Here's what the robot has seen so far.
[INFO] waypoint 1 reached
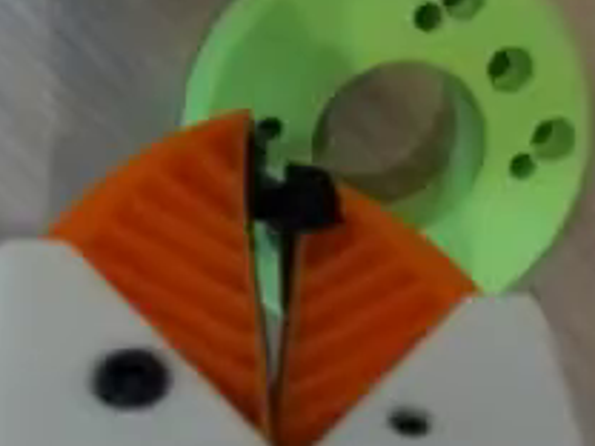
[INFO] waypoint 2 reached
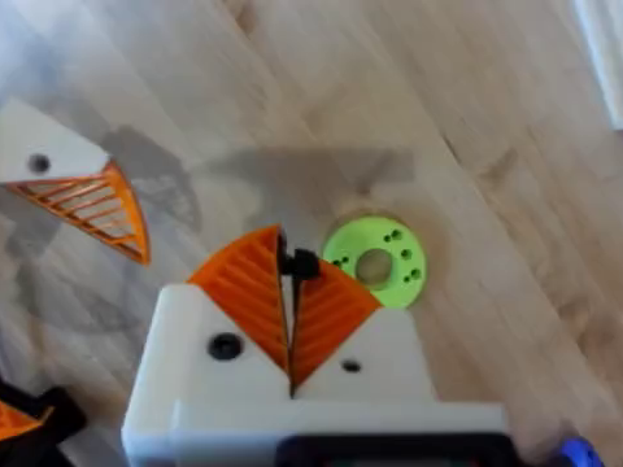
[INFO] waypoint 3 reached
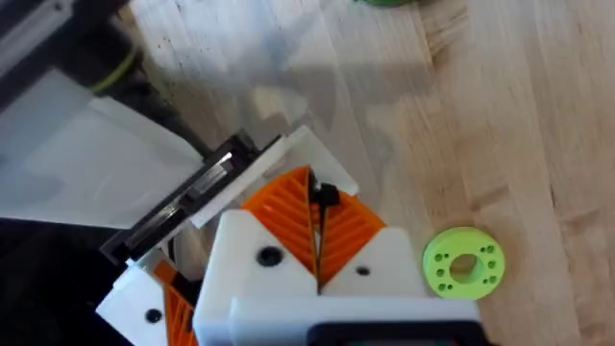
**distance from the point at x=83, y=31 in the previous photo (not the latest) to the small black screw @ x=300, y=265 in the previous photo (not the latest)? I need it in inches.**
12.3

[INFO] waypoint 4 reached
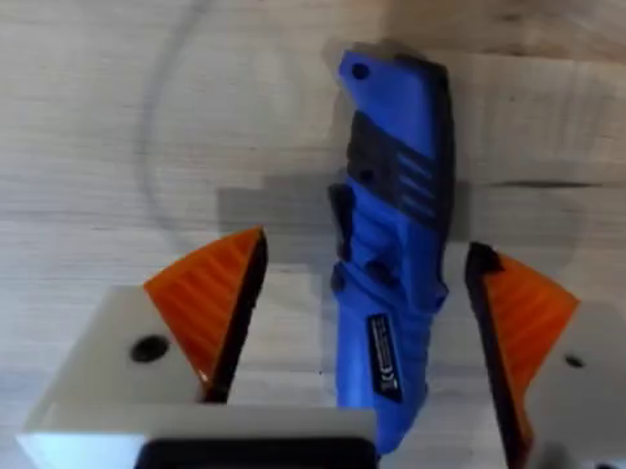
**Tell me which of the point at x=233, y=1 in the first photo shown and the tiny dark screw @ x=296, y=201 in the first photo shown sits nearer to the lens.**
tiny dark screw @ x=296, y=201 in the first photo shown

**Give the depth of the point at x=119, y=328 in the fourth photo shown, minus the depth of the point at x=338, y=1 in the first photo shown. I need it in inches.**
-1.8

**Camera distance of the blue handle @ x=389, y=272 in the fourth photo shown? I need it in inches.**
8.1

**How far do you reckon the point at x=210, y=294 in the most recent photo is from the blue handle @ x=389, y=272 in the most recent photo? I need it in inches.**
3.0

